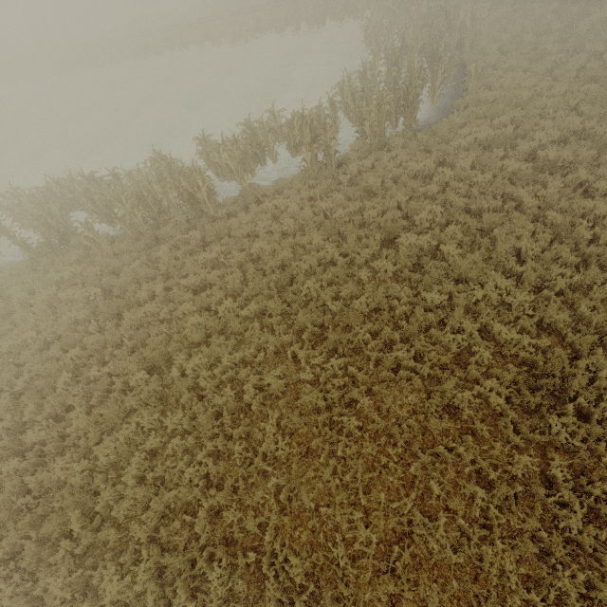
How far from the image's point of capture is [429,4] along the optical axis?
1711 centimetres

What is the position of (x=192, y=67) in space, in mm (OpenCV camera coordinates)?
(-9616, -20336, 26188)

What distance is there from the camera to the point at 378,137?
40.8ft

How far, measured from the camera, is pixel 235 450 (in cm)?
648

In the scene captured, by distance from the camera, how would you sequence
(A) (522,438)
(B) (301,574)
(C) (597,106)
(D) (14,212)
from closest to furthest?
(B) (301,574) → (A) (522,438) → (C) (597,106) → (D) (14,212)

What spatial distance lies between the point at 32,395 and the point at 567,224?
589 inches

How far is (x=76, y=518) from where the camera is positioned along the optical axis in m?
6.34

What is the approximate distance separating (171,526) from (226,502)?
1.38 meters

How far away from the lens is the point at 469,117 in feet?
40.2

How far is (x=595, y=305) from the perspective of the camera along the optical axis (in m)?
7.19

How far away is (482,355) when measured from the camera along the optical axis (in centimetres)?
705

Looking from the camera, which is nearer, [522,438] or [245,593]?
[245,593]

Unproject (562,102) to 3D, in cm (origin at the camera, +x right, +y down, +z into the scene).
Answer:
(1012, -783, 1184)

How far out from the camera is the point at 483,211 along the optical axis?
31.0 feet

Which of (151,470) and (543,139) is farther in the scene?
(543,139)

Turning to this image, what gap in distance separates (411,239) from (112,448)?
9.39 metres

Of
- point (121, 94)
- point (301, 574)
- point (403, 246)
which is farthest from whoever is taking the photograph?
point (121, 94)

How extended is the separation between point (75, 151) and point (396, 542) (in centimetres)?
2736

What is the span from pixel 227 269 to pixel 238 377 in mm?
4094

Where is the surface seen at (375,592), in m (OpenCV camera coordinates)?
(1.21, 4.89, 5.14)

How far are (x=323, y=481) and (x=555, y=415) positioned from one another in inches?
185

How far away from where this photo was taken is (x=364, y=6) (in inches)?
941

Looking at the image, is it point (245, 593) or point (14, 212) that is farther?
point (14, 212)
